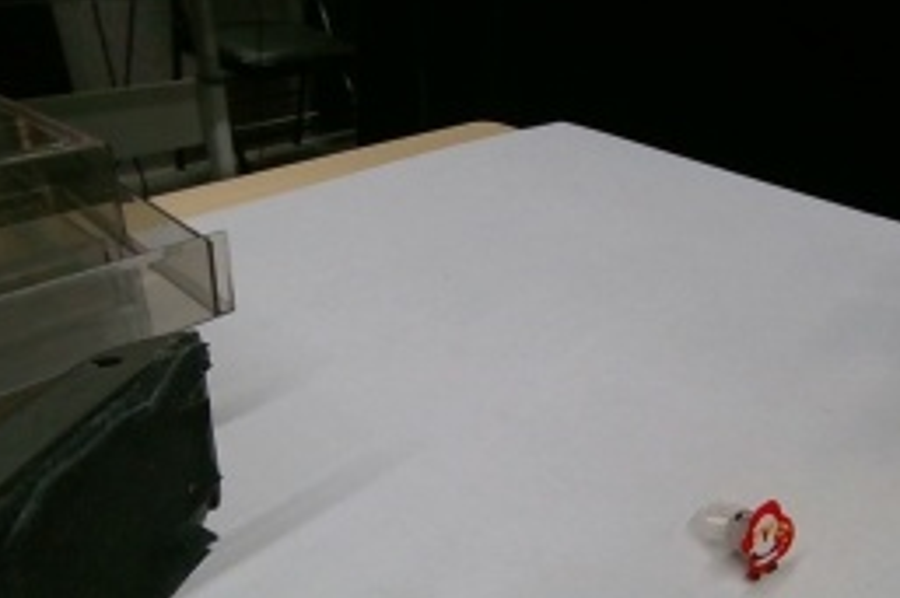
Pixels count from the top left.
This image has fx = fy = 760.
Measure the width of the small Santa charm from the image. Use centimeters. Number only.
2.2
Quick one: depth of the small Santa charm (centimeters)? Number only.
25.9
